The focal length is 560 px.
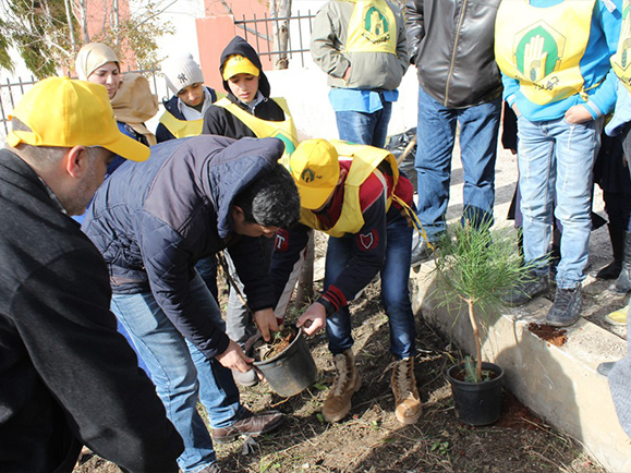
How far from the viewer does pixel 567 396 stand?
8.22ft

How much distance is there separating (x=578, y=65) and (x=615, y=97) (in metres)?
0.23

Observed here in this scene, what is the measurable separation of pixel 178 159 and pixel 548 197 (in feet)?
6.17

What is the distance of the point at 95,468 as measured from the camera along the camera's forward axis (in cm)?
288

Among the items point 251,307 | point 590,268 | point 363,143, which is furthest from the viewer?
point 363,143

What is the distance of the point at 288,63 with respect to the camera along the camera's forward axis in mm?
9782

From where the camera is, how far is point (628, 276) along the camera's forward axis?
2985 mm

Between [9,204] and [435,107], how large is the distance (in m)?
2.75

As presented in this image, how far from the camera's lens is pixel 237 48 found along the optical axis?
3.45 metres

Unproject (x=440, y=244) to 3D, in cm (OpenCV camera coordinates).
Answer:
(67, 4, 295)

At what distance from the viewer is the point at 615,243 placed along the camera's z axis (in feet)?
10.6

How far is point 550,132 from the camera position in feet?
8.99

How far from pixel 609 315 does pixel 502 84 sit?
53.9 inches

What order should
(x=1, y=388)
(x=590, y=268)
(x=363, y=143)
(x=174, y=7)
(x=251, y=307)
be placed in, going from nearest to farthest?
1. (x=1, y=388)
2. (x=251, y=307)
3. (x=590, y=268)
4. (x=363, y=143)
5. (x=174, y=7)

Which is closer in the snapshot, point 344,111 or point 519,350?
point 519,350

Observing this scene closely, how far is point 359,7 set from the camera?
4.25 m

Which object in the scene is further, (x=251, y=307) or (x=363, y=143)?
(x=363, y=143)

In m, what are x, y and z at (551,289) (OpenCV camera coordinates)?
(1.35, 0.30, 3.17)

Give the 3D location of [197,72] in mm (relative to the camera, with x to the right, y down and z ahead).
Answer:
(-786, -1096, 3710)

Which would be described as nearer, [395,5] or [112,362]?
[112,362]

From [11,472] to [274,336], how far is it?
150 cm

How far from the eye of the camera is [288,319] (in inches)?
161

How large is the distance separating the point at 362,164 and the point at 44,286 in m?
1.63
